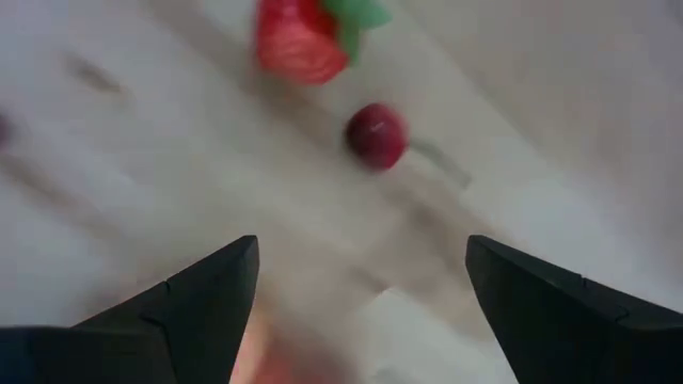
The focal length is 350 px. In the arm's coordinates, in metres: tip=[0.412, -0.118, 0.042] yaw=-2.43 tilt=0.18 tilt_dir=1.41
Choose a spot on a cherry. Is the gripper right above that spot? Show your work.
Cherry: at (376, 136)
Spot straight below the gripper: (379, 186)
Error right in the picture: about -0.002 m
Error up in the picture: about 0.028 m
Picture right, in the arm's axes = (cos(yaw), sin(yaw)) = (cos(-2.43), sin(-2.43)) = (-0.757, -0.653)
Picture up, in the arm's axes = (-sin(yaw), cos(yaw)) = (0.653, -0.757)
Move = error right * picture right + error up * picture up = -0.002 * (-0.757, -0.653) + 0.028 * (0.653, -0.757) = (0.020, -0.020) m
Goal = tip + move = (0.412, -0.118) + (0.020, -0.020) = (0.432, -0.138) m
Distance to move = sqrt(0.020^2 + (-0.020)^2) = 0.028 m
Lined up (within 0.02 m)? 0.028 >= 0.02, so no
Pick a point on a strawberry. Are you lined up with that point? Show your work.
Strawberry: at (304, 38)
Spot straight below the gripper: (379, 186)
Error right in the picture: about -0.023 m
Error up in the picture: about 0.059 m
Picture right, in the arm's axes = (cos(yaw), sin(yaw)) = (cos(-2.43), sin(-2.43)) = (-0.757, -0.653)
Picture up, in the arm's axes = (-sin(yaw), cos(yaw)) = (0.653, -0.757)
Move = error right * picture right + error up * picture up = -0.023 * (-0.757, -0.653) + 0.059 * (0.653, -0.757) = (0.056, -0.030) m
Goal = tip + move = (0.412, -0.118) + (0.056, -0.030) = (0.468, -0.148) m
Distance to move = sqrt(0.056^2 + (-0.030)^2) = 0.064 m
Lined up (within 0.02 m)? 0.064 >= 0.02, so no
